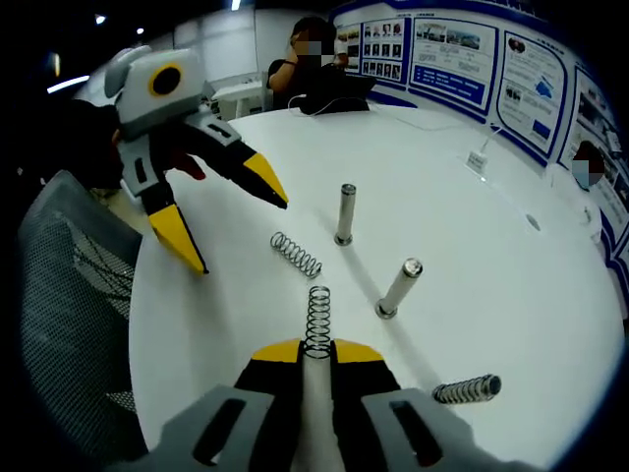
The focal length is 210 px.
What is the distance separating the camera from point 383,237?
0.641ft

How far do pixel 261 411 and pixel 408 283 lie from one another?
9.6cm

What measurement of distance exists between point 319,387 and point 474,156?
450 millimetres

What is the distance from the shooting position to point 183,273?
0.542 feet

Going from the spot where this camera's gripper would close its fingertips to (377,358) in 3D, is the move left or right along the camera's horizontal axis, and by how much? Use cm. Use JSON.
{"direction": "right", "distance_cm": 2.2}

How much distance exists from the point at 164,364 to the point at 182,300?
0.06 meters

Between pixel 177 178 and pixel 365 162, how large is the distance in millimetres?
319

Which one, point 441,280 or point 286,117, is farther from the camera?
point 286,117

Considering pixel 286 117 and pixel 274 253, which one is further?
pixel 286 117

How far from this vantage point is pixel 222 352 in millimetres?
122

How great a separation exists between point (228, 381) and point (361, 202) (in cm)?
21.7

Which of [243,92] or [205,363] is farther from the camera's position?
[243,92]

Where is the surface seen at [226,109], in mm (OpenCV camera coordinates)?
(-1185, -1728, 2087)

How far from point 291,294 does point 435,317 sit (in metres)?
0.12

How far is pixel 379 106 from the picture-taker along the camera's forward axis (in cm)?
64.3

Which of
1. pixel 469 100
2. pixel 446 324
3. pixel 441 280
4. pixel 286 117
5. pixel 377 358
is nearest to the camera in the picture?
pixel 377 358

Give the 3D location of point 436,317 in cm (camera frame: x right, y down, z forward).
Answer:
(9.5, 5.9, 13.9)

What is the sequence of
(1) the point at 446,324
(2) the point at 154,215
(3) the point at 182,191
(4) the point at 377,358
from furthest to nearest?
(3) the point at 182,191 → (1) the point at 446,324 → (2) the point at 154,215 → (4) the point at 377,358

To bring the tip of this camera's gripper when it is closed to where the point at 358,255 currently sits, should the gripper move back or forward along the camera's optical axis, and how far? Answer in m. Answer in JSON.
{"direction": "forward", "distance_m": 0.056}

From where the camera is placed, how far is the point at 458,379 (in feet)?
0.34

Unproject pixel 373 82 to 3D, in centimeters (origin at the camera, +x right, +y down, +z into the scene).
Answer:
(17.4, -50.1, 48.5)

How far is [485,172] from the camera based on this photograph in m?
0.32

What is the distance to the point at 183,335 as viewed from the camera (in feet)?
0.41

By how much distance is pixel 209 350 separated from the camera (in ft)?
0.40

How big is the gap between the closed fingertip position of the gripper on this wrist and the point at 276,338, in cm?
3.4

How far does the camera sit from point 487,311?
0.444 ft

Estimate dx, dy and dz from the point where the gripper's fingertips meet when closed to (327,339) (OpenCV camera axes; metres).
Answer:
(0.003, 0.005, 0.007)
